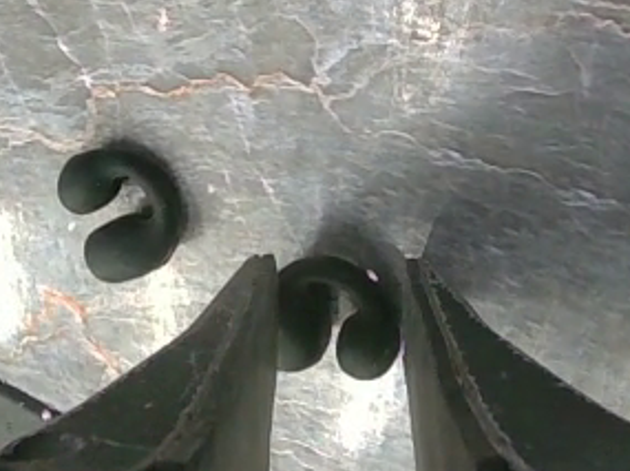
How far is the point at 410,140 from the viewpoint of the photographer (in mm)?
140

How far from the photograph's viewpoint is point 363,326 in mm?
157

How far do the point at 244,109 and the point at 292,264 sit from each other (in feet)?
0.10

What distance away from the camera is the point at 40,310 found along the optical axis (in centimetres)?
21.5

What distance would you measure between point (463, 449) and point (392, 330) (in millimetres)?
83

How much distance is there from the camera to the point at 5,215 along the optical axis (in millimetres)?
204

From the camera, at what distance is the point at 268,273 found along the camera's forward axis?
13.7 centimetres

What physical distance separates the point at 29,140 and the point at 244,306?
0.297 ft

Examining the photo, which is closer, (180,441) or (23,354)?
(180,441)

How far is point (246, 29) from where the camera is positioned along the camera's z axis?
0.476 ft

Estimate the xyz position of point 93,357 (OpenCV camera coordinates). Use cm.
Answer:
(-5.3, 2.9, 21.3)

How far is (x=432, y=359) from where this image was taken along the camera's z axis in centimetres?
10.1

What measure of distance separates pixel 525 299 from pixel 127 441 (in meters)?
0.09

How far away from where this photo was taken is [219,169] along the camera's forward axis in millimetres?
163

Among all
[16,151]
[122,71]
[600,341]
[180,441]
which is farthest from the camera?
[16,151]

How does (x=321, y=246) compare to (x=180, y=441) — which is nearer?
(x=180, y=441)

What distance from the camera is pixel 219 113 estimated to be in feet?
0.52

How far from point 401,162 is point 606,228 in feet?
0.11

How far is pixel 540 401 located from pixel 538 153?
54mm

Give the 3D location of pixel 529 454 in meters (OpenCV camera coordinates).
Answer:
(0.017, 0.017, 0.070)

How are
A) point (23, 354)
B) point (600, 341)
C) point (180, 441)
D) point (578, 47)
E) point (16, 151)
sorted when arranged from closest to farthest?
point (180, 441) < point (578, 47) < point (600, 341) < point (16, 151) < point (23, 354)

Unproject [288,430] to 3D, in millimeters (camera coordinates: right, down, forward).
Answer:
(-5, 41, 191)

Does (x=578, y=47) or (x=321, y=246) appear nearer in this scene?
(x=578, y=47)
